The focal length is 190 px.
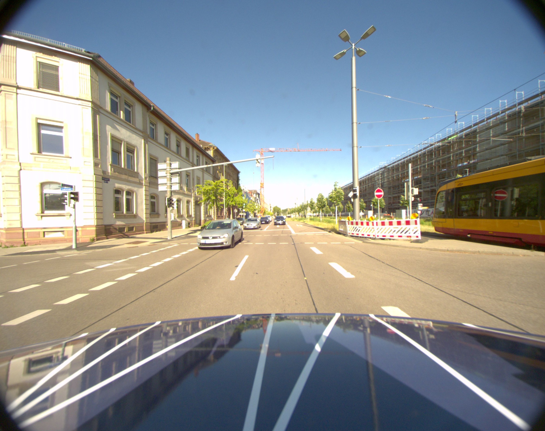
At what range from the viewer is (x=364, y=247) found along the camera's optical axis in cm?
939

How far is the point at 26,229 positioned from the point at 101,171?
513 cm

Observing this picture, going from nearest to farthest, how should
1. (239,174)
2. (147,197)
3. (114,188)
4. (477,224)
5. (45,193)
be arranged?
1. (477,224)
2. (45,193)
3. (114,188)
4. (147,197)
5. (239,174)

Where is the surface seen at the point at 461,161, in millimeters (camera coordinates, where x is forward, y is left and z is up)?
(53198, -52140, 15524)

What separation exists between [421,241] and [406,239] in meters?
1.61

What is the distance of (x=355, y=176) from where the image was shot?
1200 cm

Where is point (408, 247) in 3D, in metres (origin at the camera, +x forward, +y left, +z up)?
(8.91, -6.30, -1.40)

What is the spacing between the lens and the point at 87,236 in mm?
12548

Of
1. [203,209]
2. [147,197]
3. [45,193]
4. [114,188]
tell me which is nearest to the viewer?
[45,193]

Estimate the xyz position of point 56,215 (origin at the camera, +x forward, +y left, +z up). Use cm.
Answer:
(1188, 1344, 12)

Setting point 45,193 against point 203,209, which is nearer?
point 45,193

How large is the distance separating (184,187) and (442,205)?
25796 millimetres

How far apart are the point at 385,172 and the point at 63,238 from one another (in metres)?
91.4

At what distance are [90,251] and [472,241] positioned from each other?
19.4 metres

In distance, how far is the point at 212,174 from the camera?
35450mm

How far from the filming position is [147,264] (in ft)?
23.9

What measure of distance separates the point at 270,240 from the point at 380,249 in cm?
687

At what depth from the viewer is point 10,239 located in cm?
1099

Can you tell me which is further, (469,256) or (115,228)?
(115,228)

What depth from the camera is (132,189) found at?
53.0ft

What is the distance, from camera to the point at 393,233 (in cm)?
1451

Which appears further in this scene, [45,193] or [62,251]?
[45,193]

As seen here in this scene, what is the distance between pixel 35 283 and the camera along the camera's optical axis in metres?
5.34
